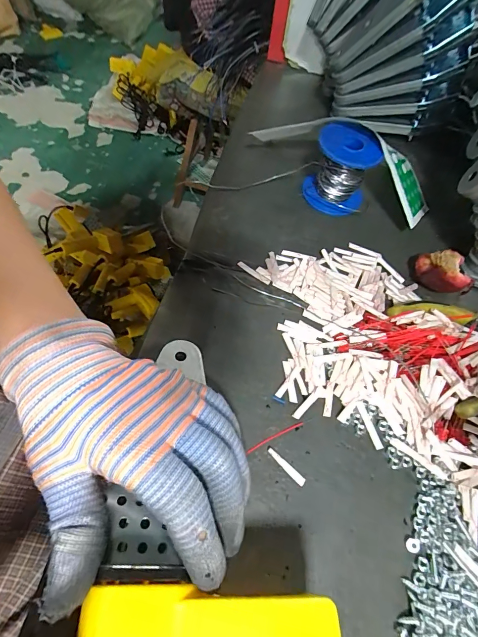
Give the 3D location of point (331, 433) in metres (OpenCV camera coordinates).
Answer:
(0.064, 0.080, 0.239)

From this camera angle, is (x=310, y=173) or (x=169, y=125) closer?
(x=310, y=173)

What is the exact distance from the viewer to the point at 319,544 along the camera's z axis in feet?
0.67

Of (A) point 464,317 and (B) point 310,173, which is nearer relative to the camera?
(A) point 464,317

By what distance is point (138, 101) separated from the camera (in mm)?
1594

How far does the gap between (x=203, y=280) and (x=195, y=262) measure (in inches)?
0.86

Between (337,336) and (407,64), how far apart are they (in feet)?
1.05

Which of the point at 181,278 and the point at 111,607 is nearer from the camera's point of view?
the point at 111,607

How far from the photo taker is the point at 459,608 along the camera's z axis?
191mm

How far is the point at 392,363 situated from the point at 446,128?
0.35 m

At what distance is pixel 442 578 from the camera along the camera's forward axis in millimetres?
200

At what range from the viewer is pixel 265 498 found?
0.22 meters

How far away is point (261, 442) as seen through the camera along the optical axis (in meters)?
0.23

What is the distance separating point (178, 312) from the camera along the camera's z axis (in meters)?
0.28

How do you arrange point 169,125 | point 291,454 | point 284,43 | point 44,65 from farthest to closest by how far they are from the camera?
point 44,65 → point 169,125 → point 284,43 → point 291,454

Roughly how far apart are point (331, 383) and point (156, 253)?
0.90m

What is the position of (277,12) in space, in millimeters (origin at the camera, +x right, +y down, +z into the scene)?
(50, -396, 444)

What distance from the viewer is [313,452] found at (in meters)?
0.23

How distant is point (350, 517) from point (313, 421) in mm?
61

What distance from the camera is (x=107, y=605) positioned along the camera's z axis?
0.480 ft

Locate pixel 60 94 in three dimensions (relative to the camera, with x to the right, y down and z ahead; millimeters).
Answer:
(-895, -1125, 1722)

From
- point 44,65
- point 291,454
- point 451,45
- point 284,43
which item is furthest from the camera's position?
point 44,65

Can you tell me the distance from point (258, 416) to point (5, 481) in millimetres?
199
